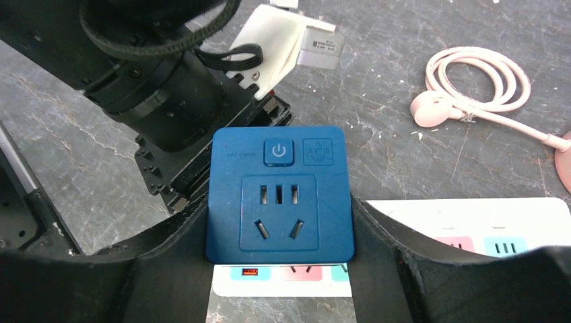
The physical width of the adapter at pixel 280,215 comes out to 5.7 centimetres.
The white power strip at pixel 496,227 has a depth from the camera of 24.1 centimetres.
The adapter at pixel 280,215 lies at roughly 11.5 centimetres from the camera.
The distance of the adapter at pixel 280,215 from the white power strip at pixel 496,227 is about 22.1 centimetres.
